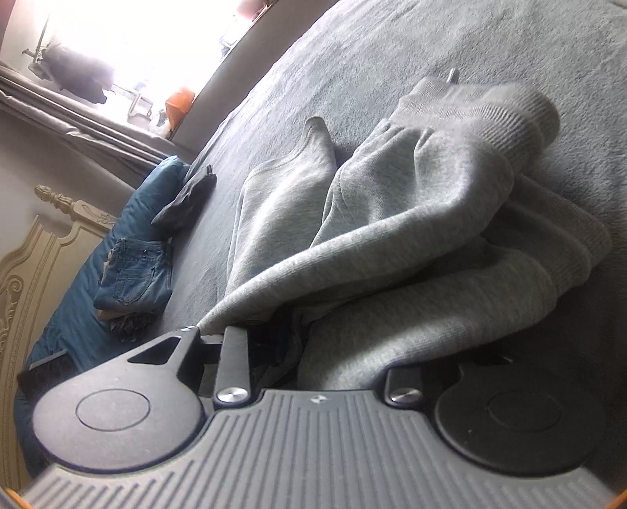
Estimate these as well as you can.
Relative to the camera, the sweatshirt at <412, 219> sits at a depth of eight centimetres.
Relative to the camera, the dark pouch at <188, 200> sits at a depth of sixty-six centimetres.
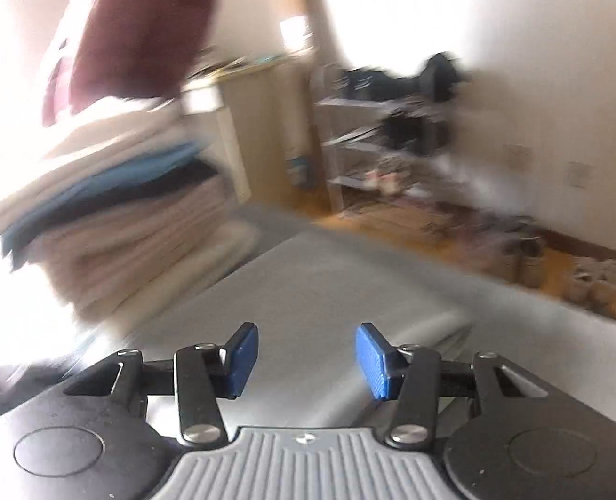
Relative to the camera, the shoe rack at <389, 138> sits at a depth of one hundred eighteen centimetres.
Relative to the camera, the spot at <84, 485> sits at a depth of four centimetres.
